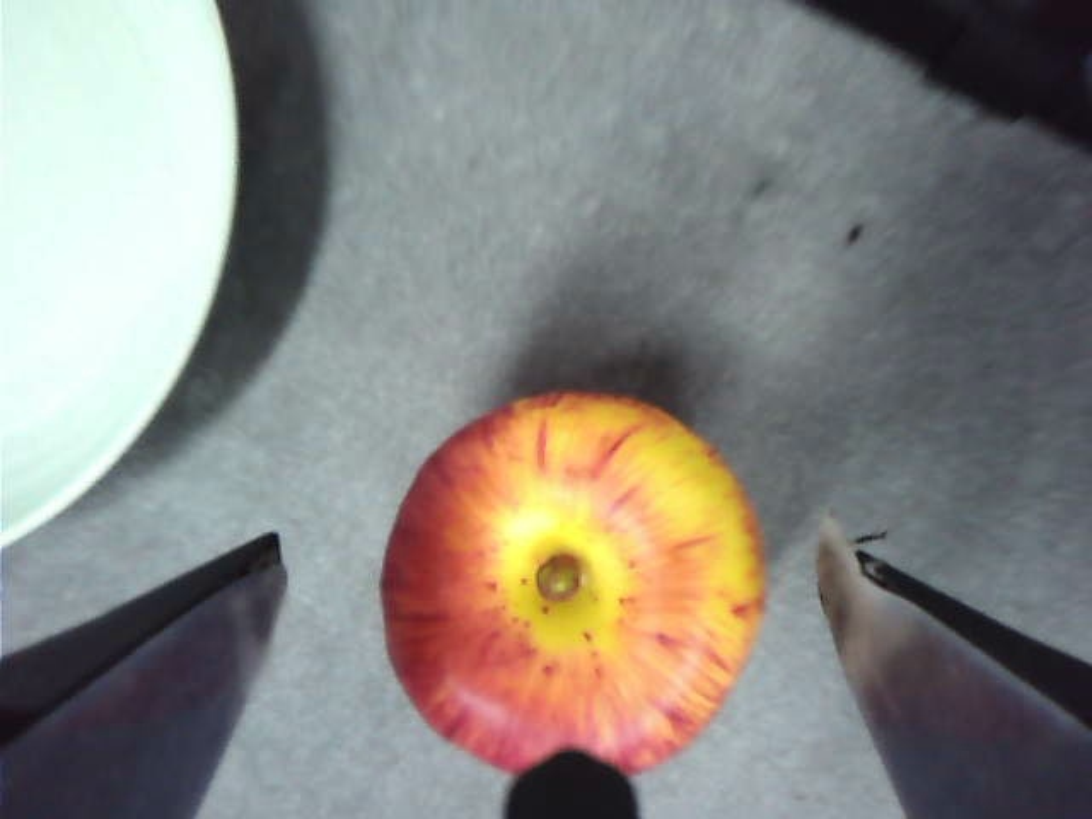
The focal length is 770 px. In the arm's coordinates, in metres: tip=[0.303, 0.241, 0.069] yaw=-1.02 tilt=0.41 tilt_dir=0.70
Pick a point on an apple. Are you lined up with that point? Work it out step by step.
Apple: at (574, 575)
Going straight down, the gripper lands at: (558, 555)
Error right in the image: about 0.003 m
Error up in the image: about -0.003 m
Image right, in the arm's axes = (cos(yaw), sin(yaw)) = (cos(-1.02), sin(-1.02)) = (0.523, -0.852)
Image up, in the arm's axes = (-sin(yaw), cos(yaw)) = (0.852, 0.523)
Move = error right * image right + error up * image up = 0.003 * (0.523, -0.852) + (-0.003) * (0.852, 0.523) = (-0.001, -0.004) m
Goal = tip + move = (0.303, 0.241) + (-0.001, -0.004) = (0.302, 0.237) m
Distance to move = sqrt((-0.001)^2 + (-0.004)^2) = 0.004 m
Lined up (within 0.02 m)? 0.004 < 0.02, so yes
